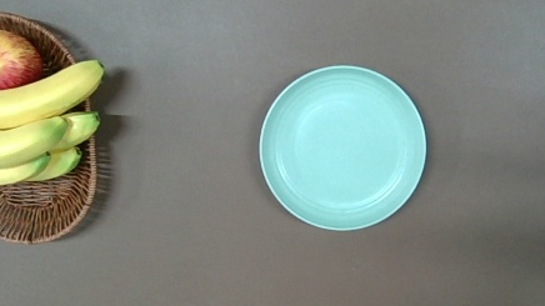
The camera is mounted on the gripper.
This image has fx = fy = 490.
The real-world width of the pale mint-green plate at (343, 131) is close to 198 millimetres.
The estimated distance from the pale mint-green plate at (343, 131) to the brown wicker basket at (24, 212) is 428 millimetres.
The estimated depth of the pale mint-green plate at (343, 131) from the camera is 597 millimetres.
